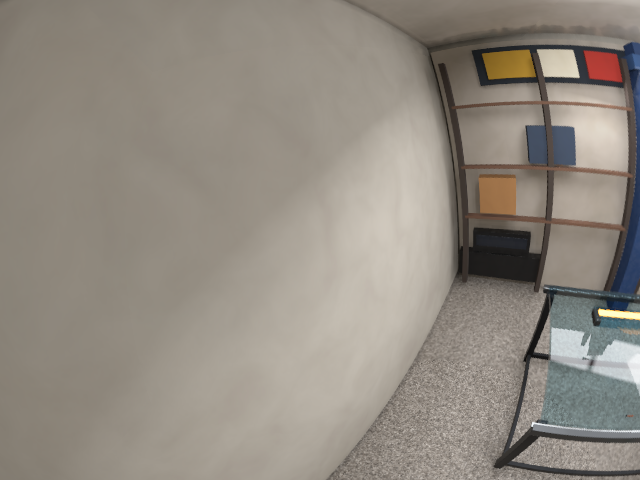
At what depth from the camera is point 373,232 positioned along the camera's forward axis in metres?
1.251

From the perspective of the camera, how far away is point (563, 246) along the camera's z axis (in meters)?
1.817

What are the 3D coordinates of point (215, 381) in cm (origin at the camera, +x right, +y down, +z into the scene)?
(-33.3, 45.1, 65.4)

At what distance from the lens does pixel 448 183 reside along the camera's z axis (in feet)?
7.801

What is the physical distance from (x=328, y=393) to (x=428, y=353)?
1427 mm

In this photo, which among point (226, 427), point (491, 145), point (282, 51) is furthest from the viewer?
point (491, 145)

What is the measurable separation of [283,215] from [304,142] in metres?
0.284

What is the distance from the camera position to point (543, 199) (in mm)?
1832

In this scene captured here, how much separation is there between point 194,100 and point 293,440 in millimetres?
1435

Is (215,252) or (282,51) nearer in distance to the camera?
(215,252)

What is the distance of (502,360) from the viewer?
1642mm

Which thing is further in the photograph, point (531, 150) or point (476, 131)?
point (476, 131)

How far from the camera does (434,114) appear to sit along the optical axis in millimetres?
2010

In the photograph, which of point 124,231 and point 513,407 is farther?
point 513,407

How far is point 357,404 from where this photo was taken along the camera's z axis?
1.344 metres

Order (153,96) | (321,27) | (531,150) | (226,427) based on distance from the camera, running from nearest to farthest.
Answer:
(153,96), (226,427), (321,27), (531,150)

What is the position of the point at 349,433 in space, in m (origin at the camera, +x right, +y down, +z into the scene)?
(0.202, 1.325, 1.332)

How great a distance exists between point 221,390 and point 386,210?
3.833 feet

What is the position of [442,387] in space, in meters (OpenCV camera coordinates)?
(1.045, 1.259, 1.680)

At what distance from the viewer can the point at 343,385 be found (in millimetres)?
1191

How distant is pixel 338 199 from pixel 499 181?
1950 mm

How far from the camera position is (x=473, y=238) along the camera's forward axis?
99.40 inches

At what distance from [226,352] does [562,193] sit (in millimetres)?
3058
